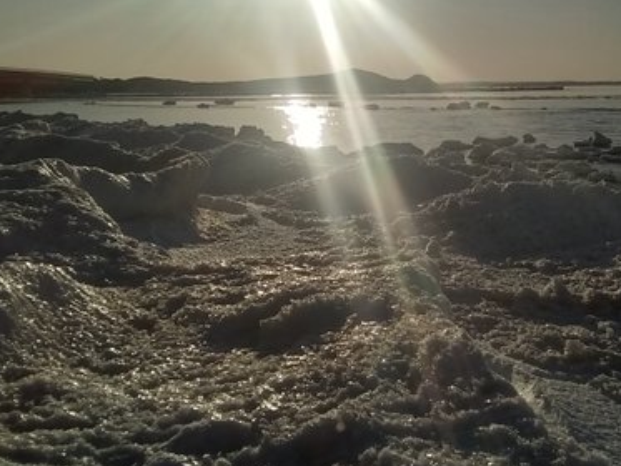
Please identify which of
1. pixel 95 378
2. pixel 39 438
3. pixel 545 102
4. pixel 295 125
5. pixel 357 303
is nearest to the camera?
pixel 39 438

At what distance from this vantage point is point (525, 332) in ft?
18.9

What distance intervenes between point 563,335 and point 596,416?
1411 mm

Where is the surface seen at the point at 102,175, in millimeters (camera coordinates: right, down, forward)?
(-2561, -714, 9297)

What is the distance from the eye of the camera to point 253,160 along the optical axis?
1376cm

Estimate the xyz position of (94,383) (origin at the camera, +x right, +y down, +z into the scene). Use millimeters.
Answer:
(-1237, 861, 4360)

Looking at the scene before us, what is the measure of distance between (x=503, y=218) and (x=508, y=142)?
599 inches

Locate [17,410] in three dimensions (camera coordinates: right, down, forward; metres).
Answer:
(-1.52, 0.92, 3.97)

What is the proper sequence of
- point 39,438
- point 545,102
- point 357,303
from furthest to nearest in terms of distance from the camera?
point 545,102, point 357,303, point 39,438

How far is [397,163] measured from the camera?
12266mm

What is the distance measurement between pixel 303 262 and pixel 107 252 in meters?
1.86

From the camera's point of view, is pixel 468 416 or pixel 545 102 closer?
pixel 468 416

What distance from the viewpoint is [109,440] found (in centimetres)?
365

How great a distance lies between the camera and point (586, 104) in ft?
206

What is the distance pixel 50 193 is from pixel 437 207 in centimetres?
460

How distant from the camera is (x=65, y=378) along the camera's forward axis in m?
4.37

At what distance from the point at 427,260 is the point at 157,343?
285cm

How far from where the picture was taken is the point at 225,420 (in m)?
3.73

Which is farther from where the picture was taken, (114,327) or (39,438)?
(114,327)

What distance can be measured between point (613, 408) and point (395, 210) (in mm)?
5905

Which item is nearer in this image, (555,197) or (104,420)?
(104,420)

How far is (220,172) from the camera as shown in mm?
13465

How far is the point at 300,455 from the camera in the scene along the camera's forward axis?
11.3 ft
